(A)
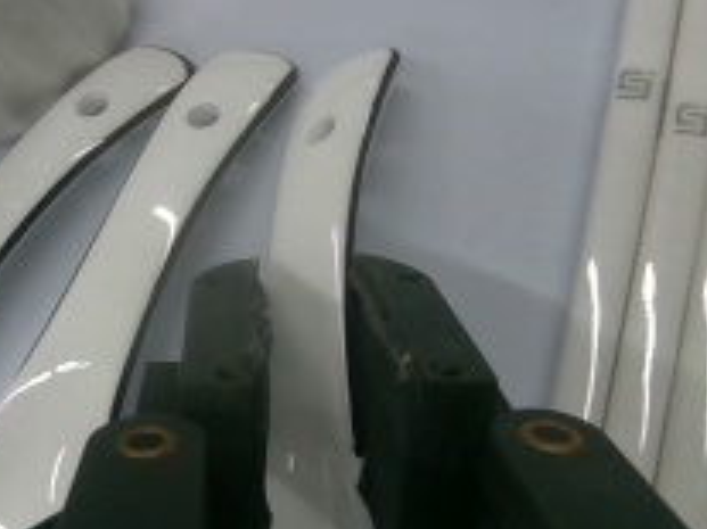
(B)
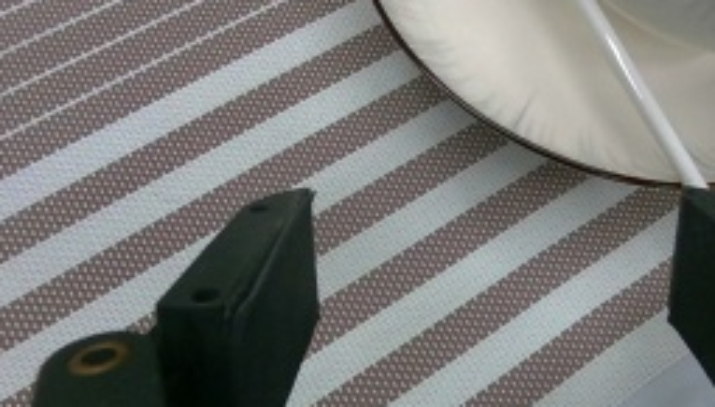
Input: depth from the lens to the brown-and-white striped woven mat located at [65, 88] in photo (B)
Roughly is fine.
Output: 0.20 metres
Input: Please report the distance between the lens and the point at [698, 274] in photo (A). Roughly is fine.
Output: 0.11 metres
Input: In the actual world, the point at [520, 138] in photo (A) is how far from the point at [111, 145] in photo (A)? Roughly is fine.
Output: 0.07 metres
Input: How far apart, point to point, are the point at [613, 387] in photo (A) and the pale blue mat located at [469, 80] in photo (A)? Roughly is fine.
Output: 0.06 metres
